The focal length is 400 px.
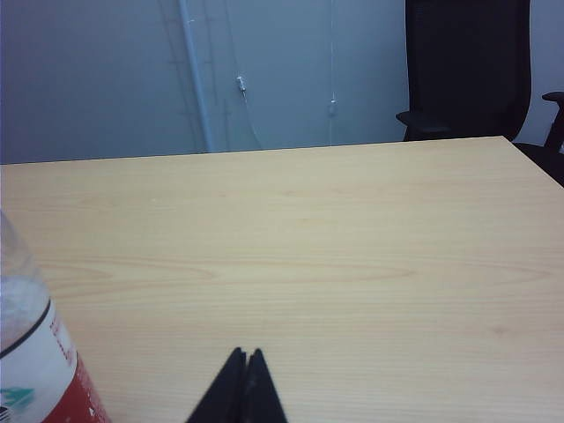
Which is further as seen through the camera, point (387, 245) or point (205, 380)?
point (387, 245)

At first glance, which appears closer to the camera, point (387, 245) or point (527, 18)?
point (387, 245)

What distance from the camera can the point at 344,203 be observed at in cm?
51.4

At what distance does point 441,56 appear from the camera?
4.441ft

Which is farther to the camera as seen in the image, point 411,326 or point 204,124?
point 204,124

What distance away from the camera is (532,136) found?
1.746 m

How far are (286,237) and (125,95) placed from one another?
172.3cm

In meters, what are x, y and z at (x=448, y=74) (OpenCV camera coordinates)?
(0.548, -0.462, 1.371)

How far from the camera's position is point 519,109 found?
1.436 m

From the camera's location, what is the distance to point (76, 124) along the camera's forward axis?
77.39 inches

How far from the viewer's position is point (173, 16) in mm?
1724

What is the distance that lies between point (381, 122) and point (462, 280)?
5.102 ft

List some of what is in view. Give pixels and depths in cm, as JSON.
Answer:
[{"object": "bottle", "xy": [34, 370], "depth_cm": 16.1}, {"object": "dark office chair", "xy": [466, 70], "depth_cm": 137.5}]

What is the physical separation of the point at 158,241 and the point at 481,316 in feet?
1.131

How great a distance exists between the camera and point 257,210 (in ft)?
1.704

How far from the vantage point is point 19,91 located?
6.274 feet

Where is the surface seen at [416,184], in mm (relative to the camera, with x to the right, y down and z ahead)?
(174, -35, 541)

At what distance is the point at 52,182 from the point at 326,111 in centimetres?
134.1
